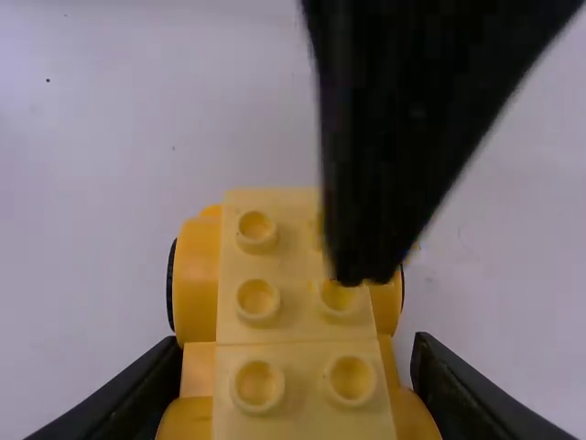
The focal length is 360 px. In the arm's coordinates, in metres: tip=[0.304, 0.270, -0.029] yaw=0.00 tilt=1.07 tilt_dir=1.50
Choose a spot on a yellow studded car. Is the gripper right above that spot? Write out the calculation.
Yellow studded car: pixel (295, 316)
Going straight down, the gripper lands at: (296, 356)
Gap right in the picture ≈ -0.004 m
Gap up in the picture ≈ -0.002 m
Picture right, in the arm's axes = (cos(yaw), sin(yaw)) = (cos(0.00), sin(0.00)) = (1.000, 0.000)
Picture up, in the arm's axes = (-sin(yaw), cos(yaw)) = (0.000, 1.000)
Move = gap right × picture right + gap up × picture up = -0.004 × (1.000, 0.000) + (-0.002) × (0.000, 1.000) = (-0.004, -0.002) m
Goal = tip + move = (0.304, 0.270) + (-0.004, -0.002) = (0.300, 0.268) m
Length of the move = √((-0.004)² + (-0.002)²) = 0.004 m
Lined up (within 0.02 m)? 0.004 < 0.02, so yes
